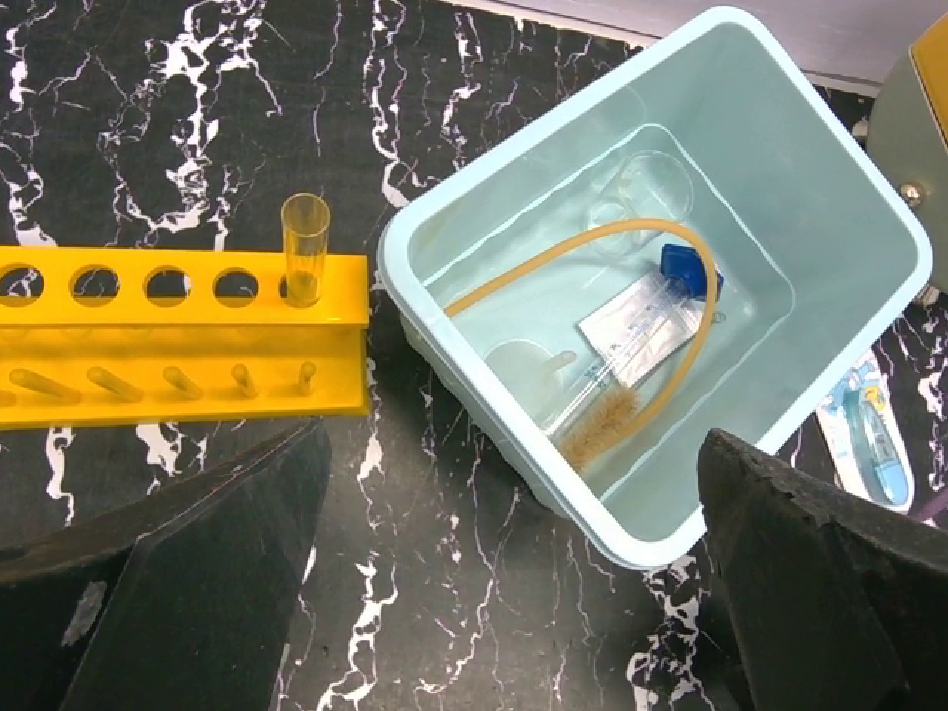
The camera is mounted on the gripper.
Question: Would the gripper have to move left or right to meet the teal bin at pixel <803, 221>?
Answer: The answer is right.

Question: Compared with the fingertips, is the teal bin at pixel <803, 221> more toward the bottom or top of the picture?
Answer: The teal bin at pixel <803, 221> is closer to the top edge than the fingertips.

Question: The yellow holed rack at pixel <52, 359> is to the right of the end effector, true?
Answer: no

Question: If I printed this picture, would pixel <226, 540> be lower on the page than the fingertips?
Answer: Yes.

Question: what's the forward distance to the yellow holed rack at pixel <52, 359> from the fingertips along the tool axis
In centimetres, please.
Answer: Looks like 14.7 centimeters.

